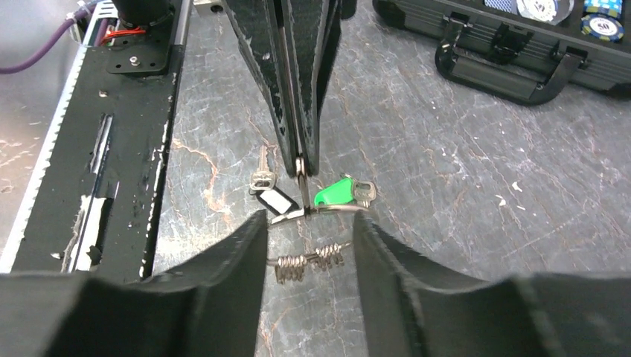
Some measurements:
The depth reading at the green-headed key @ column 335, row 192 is 30.8 cm.
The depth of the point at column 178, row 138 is 34.2 cm.
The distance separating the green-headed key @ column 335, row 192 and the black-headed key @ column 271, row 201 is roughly 6.1 cm.
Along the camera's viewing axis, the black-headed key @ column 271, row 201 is 30.9 cm out.
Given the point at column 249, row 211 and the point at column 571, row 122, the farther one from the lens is the point at column 571, row 122.
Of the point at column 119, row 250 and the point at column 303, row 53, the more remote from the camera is the point at column 119, row 250.
